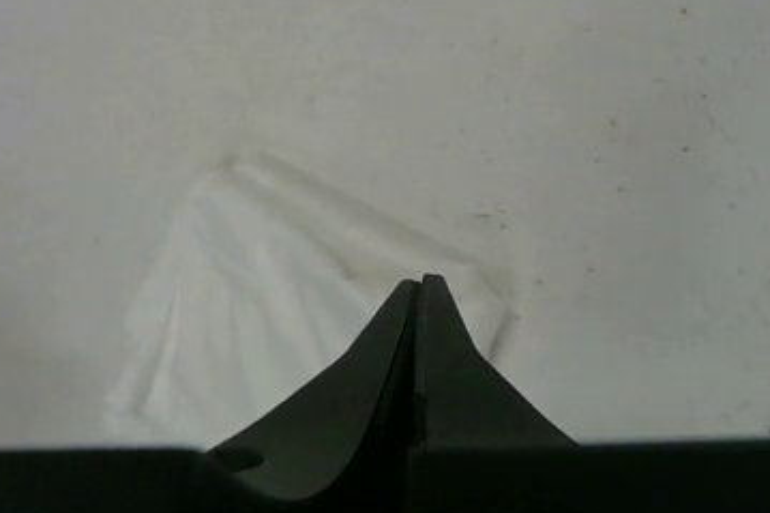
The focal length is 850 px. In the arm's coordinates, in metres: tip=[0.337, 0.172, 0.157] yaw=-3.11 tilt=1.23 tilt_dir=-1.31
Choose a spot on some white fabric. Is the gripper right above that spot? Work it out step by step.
White fabric: pixel (277, 265)
Going straight down, the gripper lands at: (678, 353)
Error right in the image ≈ -0.166 m
Error up in the image ≈ 0.046 m
Image right, in the arm's axes = (cos(yaw), sin(yaw)) = (cos(-3.11), sin(-3.11)) = (-1.000, -0.032)
Image up, in the arm's axes = (-sin(yaw), cos(yaw)) = (0.032, -1.000)
Move = error right × image right + error up × image up = -0.166 × (-1.000, -0.032) + 0.046 × (0.032, -1.000) = (0.167, -0.041) m
Target = tip + move = (0.337, 0.172) + (0.167, -0.041) = (0.504, 0.131) m
Distance to move = √(0.167² + (-0.041)²) = 0.172 m
Lined up (within 0.02 m)? 0.172 ≥ 0.02, so no
